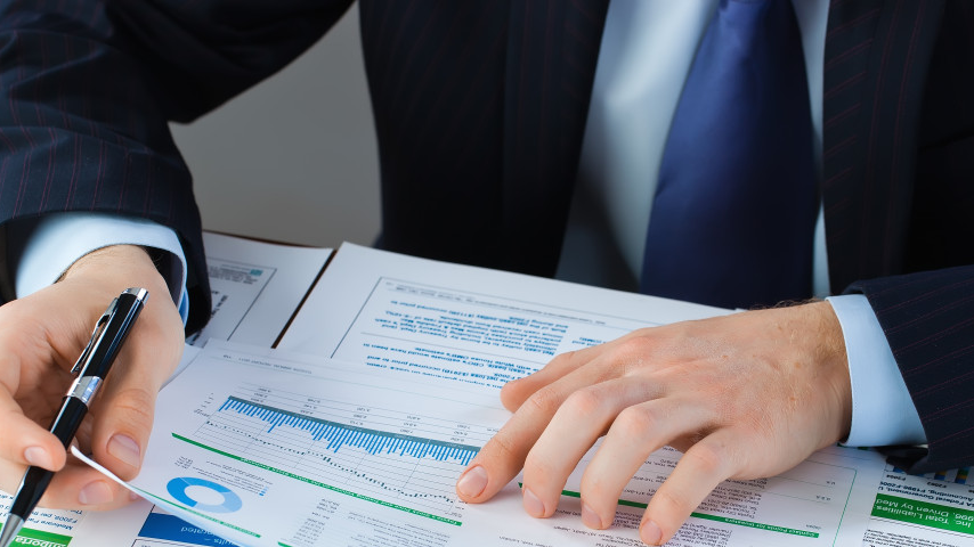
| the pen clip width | 0.3 centimetres |
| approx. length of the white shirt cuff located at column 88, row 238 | 7.9 centimetres |
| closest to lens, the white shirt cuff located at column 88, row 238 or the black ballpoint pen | The black ballpoint pen |
